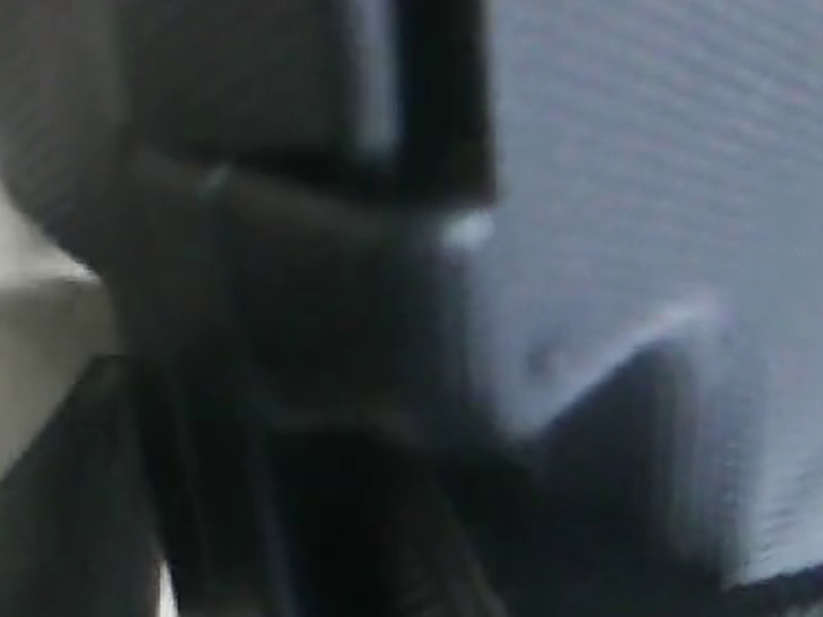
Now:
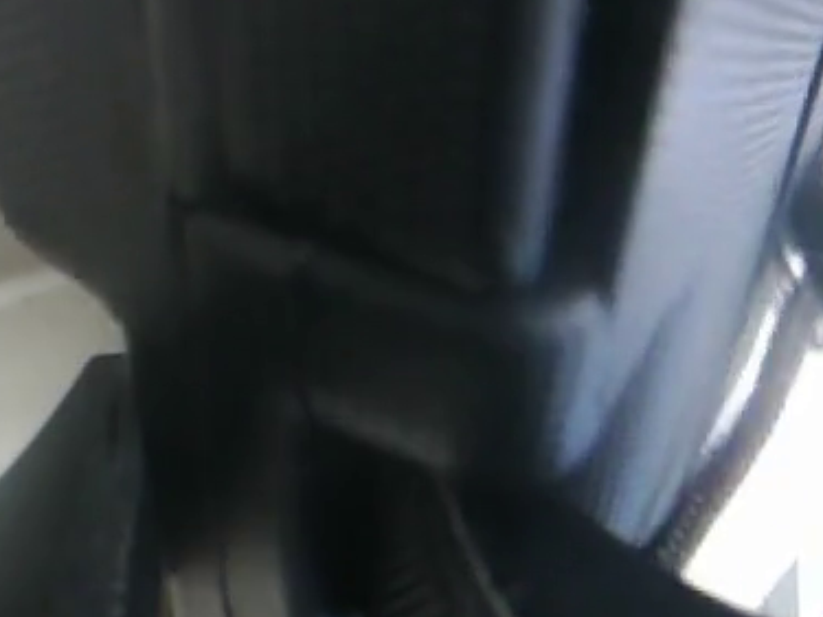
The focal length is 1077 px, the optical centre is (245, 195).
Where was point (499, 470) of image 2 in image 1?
on the gripper
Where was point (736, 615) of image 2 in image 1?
on the gripper
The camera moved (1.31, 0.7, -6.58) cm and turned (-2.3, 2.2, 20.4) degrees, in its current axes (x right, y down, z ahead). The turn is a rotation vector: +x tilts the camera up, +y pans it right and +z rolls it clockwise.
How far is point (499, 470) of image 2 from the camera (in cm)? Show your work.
Same point in image 1: it moves with the camera, so can't triangulate
Depth by eye ≈ 7.7 cm
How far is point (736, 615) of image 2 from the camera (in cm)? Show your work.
Same point in image 1: it moves with the camera, so can't triangulate
Depth by eye ≈ 6.5 cm
